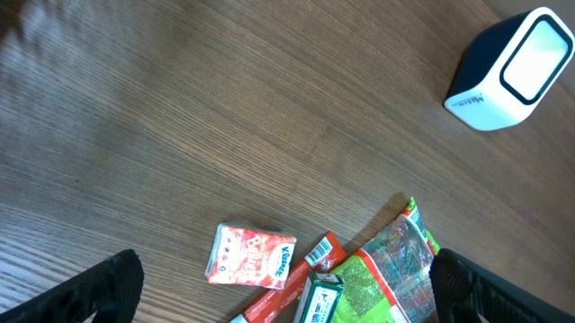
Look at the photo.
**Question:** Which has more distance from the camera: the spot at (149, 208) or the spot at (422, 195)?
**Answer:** spot at (422, 195)

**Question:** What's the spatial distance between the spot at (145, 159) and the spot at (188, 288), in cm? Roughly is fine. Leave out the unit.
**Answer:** 13

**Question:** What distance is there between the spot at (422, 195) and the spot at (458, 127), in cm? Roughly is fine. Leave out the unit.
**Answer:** 11

